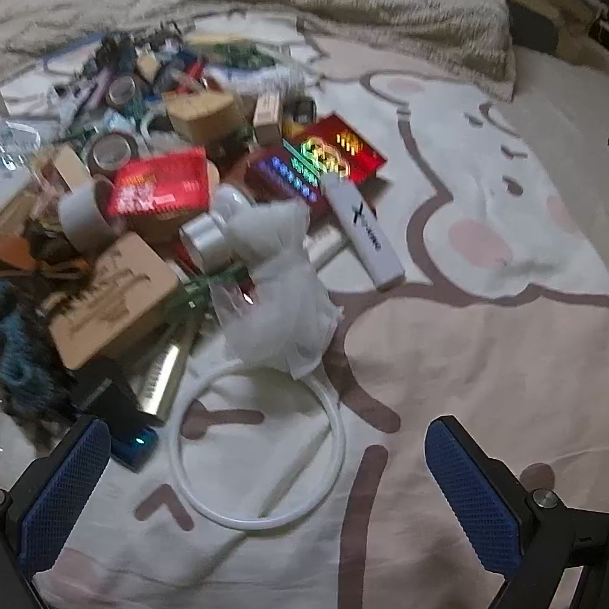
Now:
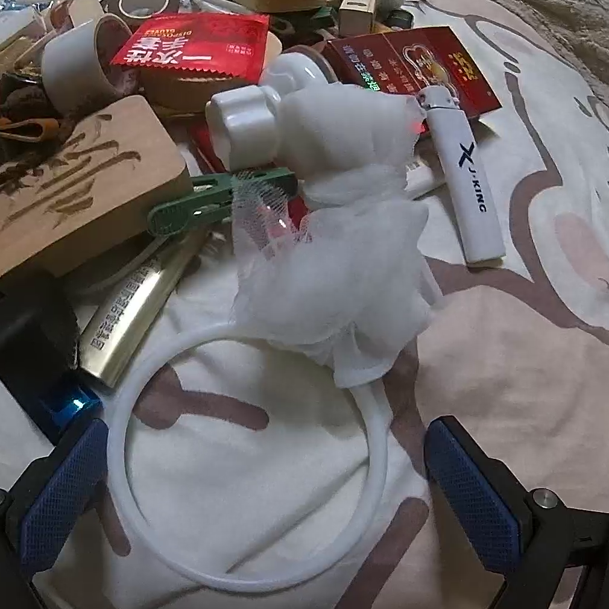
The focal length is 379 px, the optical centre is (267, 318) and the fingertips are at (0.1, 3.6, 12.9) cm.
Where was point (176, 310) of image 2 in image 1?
[193, 366]
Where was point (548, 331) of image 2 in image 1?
[448, 313]
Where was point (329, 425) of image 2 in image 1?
[303, 410]
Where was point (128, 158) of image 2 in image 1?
[142, 279]
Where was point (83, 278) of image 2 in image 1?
[131, 358]
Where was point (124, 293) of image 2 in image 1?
[158, 362]
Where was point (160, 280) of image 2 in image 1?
[179, 350]
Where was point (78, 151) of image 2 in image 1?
[106, 279]
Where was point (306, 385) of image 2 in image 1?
[284, 391]
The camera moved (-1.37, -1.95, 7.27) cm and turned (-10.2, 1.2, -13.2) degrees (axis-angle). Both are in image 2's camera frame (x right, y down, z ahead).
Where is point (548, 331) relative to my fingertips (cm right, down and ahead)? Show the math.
Match in image 1: (448, 313)
Lens distortion: too large to triangulate
Estimated depth ≈ 12.4 cm
Right of the camera ≈ 11.5 cm
Down from the camera ≈ 0.5 cm
From the fingertips = (right, down, depth) − fingertips = (11.5, 0.5, 12.4) − (0.1, 3.6, 12.9) = (11.4, -3.1, -0.5) cm
Between the fingers? no
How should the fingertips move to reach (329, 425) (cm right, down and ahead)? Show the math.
Match in image 1: (303, 410)
Lens distortion: small
With the camera's turn undone = (303, 410) rotated by (10.2, -1.2, 13.2) degrees = (280, 346)
Shift in y = 346 − 425 = -79 px
Pixels from centre = 346 − 318 = 28 px
Depth = (focal length × move down − pixels from centre × move ahead) ÷ shift = (379 × (-1.95) − 28 × 7.27) ÷ (-79) = (-739.05 − 203.56) ÷ (-79) = -942.61 ÷ (-79) = 11.9 cm
Right of the camera ≈ 2.0 cm
Down from the camera ≈ 3.5 cm
From the fingertips = (right, down, depth) − fingertips = (2.0, 3.5, 11.9) − (0.1, 3.6, 12.9) = (1.9, -0.1, -1.0) cm
Between the fingers? yes
